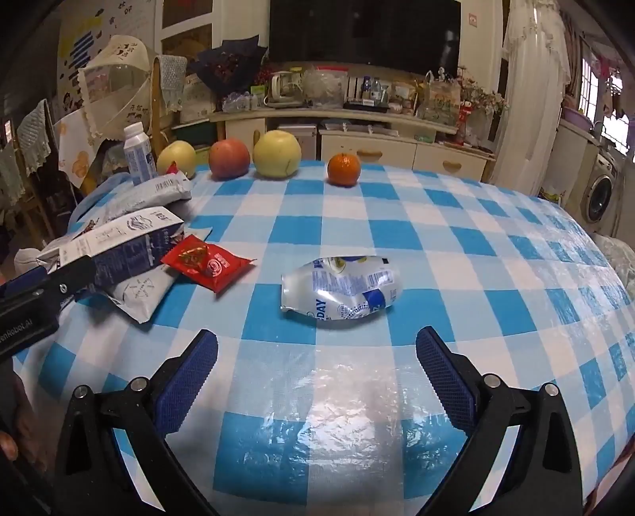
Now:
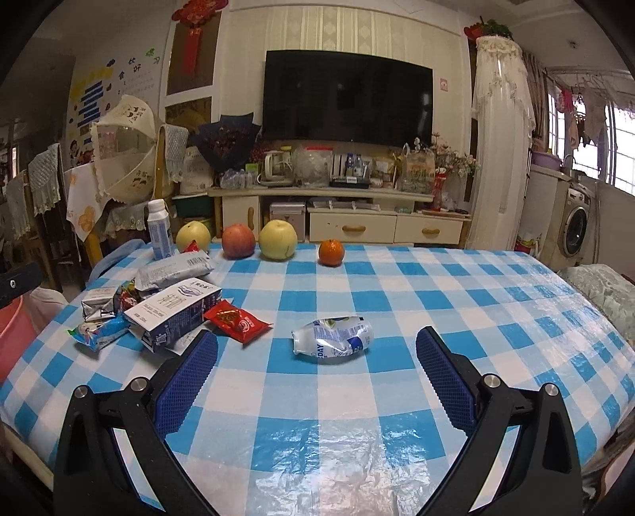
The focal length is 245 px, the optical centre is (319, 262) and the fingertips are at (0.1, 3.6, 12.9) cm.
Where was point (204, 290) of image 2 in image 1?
[158, 223]
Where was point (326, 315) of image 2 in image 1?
[334, 251]
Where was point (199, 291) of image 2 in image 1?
[150, 224]
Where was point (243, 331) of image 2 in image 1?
[213, 275]
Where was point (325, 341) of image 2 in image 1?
[329, 293]
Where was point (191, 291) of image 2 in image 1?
[141, 224]
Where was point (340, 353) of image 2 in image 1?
[351, 314]
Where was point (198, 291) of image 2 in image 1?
[150, 223]
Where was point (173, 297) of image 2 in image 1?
[115, 231]
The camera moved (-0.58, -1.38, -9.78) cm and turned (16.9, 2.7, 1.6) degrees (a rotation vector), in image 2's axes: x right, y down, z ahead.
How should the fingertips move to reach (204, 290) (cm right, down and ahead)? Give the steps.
In image 1: (158, 223)
Lens distortion: too large to triangulate
Estimated depth ≈ 29.1 cm
Right of the camera ≈ -14.9 cm
Down from the camera ≈ 3.6 cm
From the fingertips = (right, down, depth) - fingertips = (-14.9, 3.6, 29.1) - (0.1, 3.6, 12.9) = (-15.0, 0.0, 16.2) cm
If I closed now, would that point be between the fingertips? no
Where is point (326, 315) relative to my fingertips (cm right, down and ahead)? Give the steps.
In image 1: (334, 251)
Lens distortion: small
Corrected for the turn = (334, 251) rotated by (-16.9, -2.7, -1.6) degrees = (323, 324)
Disparity in y = 324 - 315 = 9 px, too small to triangulate
Estimated depth ≈ 33.9 cm
Right of the camera = (x - centre x) · depth / focal length = (326 - 319) · 33.9 / 245 = 1.0 cm
Down from the camera = (y - centre y) · depth / focal length = (315 - 262) · 33.9 / 245 = 7.3 cm
From the fingertips = (right, down, depth) - fingertips = (1.0, 7.3, 33.9) - (0.1, 3.6, 12.9) = (0.9, 3.7, 21.0) cm
If I closed now, would that point be between the fingertips? no
